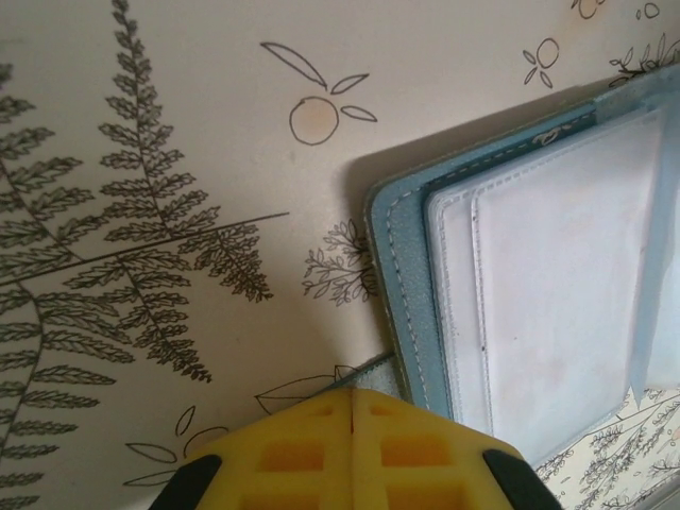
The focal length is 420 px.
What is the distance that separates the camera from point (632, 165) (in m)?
0.098

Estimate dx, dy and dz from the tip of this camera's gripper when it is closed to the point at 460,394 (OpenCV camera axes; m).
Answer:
(0.026, -0.001, 0.005)

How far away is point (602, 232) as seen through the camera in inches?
3.93

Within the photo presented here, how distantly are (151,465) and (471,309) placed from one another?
72 mm

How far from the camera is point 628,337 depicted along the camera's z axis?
124 mm

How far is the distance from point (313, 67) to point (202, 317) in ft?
0.151

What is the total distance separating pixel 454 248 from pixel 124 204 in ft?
0.192

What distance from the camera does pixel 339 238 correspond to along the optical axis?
79mm

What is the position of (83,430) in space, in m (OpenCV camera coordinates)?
(-0.045, 0.030, 0.071)

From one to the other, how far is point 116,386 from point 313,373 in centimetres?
3.7

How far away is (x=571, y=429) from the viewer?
5.09 inches

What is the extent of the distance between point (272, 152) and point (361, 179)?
0.017m

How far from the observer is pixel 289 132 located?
68mm

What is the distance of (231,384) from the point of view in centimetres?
8.0

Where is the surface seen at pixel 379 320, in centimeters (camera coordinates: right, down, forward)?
(0.8, 1.4, 9.0)

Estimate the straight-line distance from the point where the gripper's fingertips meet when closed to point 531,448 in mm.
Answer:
67

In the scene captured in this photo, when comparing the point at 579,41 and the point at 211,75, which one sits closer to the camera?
the point at 211,75

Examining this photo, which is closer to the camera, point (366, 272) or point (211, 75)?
point (211, 75)

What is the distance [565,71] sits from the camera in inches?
3.44

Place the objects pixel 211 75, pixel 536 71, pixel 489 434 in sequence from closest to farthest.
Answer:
pixel 211 75 → pixel 536 71 → pixel 489 434

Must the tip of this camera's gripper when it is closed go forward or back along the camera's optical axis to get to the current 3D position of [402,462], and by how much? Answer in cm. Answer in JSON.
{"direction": "back", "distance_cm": 2.2}

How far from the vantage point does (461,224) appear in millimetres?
80

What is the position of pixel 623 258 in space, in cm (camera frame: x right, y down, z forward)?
(7.3, 0.1, 10.7)

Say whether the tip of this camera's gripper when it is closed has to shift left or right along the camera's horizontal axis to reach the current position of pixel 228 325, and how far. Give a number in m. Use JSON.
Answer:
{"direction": "left", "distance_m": 0.023}

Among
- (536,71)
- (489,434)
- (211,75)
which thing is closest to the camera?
(211,75)

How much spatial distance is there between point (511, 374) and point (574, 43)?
77mm
